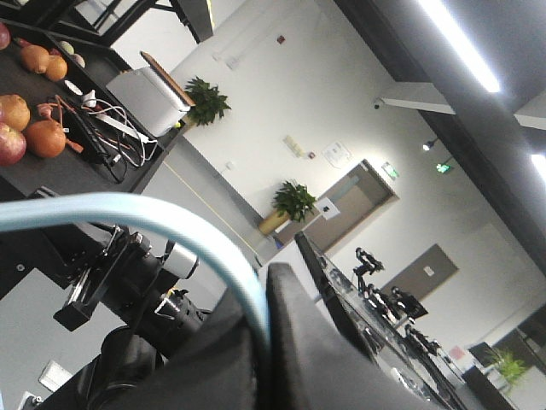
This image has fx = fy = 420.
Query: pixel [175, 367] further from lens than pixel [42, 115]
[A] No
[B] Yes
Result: A
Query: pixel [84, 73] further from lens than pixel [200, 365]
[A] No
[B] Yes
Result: B
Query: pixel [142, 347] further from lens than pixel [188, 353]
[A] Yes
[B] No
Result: A
